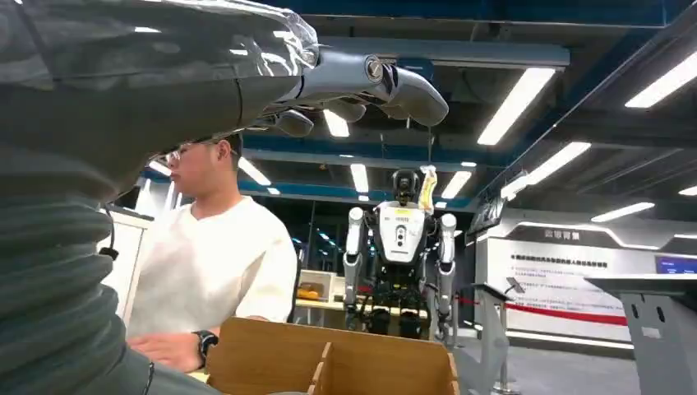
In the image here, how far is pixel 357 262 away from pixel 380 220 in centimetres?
26.1

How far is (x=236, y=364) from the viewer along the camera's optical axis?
296mm

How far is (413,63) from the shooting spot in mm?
2134

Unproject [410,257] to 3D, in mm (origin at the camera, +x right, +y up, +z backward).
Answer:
(329, -299, -1863)

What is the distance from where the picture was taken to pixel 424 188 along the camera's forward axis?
1.947 m

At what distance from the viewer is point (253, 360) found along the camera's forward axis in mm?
295

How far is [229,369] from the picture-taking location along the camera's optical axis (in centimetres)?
29.6

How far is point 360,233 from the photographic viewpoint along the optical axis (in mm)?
1996

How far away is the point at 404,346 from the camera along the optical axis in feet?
0.930

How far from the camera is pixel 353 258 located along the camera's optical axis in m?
1.969

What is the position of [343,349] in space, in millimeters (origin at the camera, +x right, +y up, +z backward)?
(-3, -122, -291)

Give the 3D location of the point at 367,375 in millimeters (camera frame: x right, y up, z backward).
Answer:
(16, -141, -285)

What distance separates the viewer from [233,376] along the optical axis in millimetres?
295
